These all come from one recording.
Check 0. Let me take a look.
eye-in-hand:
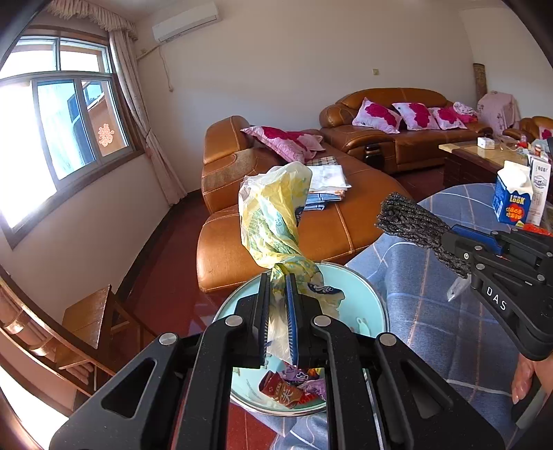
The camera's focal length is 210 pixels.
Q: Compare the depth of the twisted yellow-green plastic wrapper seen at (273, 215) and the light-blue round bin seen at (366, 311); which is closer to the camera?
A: the twisted yellow-green plastic wrapper
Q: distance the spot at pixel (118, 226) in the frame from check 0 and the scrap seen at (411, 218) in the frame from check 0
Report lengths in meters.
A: 1.87m
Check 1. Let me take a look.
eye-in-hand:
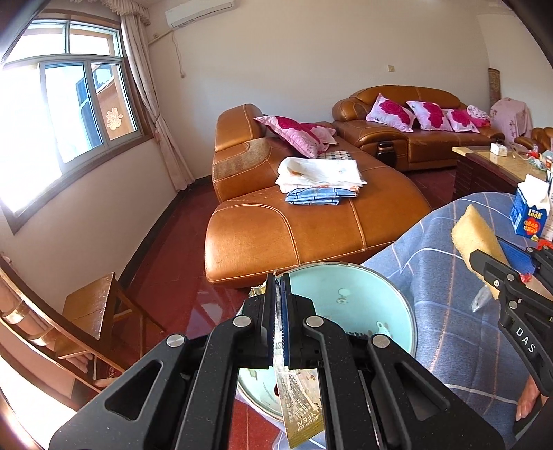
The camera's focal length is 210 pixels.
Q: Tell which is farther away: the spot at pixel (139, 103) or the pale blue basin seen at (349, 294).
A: the spot at pixel (139, 103)
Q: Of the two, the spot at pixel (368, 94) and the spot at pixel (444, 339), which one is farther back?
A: the spot at pixel (368, 94)
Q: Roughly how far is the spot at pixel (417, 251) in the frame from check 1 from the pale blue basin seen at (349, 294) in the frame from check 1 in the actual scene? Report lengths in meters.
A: 0.12m
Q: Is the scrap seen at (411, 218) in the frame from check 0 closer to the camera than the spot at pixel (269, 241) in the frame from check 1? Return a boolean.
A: true
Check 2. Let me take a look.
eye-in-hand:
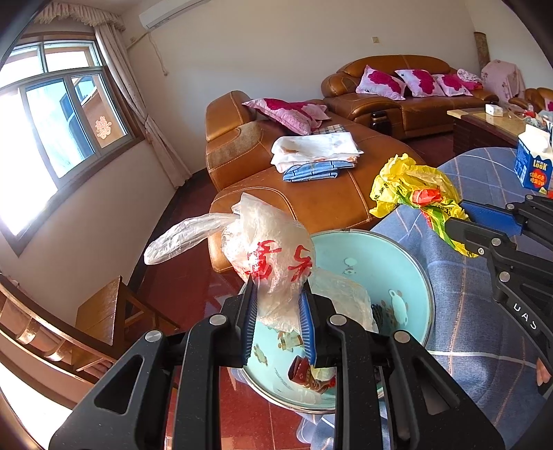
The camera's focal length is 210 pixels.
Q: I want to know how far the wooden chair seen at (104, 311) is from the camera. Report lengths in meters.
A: 0.55m
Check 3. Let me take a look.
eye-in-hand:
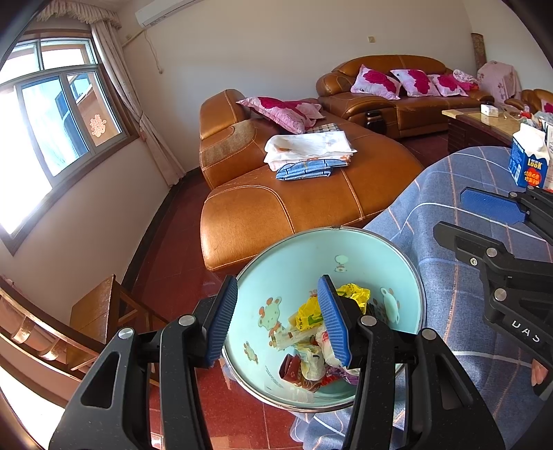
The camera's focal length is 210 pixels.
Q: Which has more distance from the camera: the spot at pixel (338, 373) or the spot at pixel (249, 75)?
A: the spot at pixel (249, 75)
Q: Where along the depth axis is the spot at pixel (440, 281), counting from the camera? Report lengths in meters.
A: 0.15m
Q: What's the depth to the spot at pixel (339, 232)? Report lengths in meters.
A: 0.27m
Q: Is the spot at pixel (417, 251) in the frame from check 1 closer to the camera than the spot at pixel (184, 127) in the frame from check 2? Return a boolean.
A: true
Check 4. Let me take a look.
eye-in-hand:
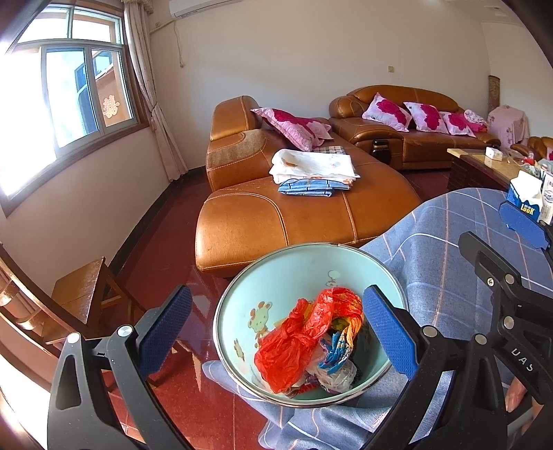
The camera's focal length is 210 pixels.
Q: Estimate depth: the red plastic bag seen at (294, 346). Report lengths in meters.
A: 0.25m
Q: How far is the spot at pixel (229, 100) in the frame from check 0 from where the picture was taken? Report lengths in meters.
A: 2.10m
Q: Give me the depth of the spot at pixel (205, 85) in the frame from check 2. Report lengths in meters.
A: 1.90m
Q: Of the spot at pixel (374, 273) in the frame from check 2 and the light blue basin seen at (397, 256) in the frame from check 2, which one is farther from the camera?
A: the spot at pixel (374, 273) in the frame from check 2
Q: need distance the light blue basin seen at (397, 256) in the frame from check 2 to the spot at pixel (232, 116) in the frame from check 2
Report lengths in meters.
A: 1.23m
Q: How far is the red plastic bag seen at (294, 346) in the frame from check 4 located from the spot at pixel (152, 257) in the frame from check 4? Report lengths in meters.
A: 1.48m
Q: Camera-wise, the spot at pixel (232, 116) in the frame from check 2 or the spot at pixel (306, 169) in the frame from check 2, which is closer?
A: the spot at pixel (306, 169) in the frame from check 2
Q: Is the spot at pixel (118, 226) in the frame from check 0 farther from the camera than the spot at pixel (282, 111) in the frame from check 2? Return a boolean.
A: true
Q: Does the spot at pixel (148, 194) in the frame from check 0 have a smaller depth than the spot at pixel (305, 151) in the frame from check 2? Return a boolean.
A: false
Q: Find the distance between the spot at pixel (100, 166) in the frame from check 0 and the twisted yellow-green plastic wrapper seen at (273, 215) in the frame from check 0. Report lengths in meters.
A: 1.91m
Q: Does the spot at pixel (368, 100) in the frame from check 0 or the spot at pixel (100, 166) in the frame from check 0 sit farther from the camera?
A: the spot at pixel (368, 100) in the frame from check 0
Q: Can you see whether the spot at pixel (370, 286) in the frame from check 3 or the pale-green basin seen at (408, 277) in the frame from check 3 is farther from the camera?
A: the spot at pixel (370, 286) in the frame from check 3
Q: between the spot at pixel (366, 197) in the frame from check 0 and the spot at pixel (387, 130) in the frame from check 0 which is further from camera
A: the spot at pixel (387, 130) in the frame from check 0
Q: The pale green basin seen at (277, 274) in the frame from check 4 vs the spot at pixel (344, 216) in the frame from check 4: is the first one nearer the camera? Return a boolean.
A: true
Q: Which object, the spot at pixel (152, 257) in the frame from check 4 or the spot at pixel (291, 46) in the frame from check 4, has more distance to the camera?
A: the spot at pixel (291, 46) in the frame from check 4
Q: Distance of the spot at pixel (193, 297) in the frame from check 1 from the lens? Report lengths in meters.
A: 1.13m
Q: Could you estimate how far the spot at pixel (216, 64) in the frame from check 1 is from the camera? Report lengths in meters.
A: 1.82m
